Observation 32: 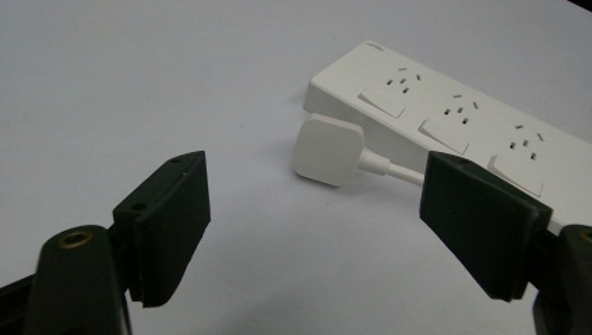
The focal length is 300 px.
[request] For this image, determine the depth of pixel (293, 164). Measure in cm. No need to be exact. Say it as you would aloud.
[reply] seventeen centimetres
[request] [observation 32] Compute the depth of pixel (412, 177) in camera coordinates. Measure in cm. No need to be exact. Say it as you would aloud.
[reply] seventeen centimetres
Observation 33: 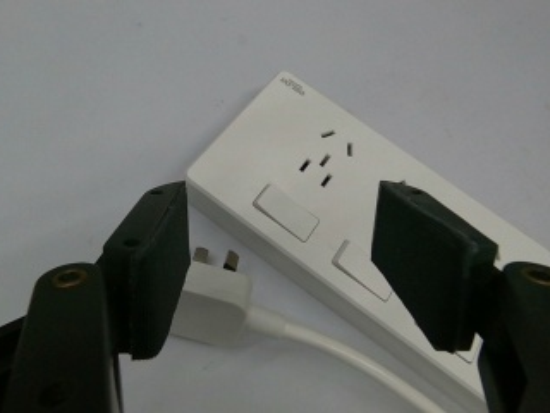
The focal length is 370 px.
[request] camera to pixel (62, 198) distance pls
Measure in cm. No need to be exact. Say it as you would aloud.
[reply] eighteen centimetres
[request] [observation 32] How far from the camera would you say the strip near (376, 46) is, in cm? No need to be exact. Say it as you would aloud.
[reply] twenty-five centimetres
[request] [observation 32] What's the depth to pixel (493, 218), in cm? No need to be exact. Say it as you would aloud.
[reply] eight centimetres
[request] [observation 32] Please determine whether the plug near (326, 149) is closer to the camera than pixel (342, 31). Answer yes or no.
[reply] yes
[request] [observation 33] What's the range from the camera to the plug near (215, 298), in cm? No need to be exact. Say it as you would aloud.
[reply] fourteen centimetres
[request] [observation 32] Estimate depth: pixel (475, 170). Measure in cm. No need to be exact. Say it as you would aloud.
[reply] nine centimetres
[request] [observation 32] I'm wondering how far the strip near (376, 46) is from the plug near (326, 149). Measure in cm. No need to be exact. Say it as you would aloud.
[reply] thirteen centimetres
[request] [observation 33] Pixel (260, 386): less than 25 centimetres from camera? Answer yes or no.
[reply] yes
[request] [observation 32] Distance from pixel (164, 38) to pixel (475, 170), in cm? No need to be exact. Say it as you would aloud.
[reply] twenty-six centimetres
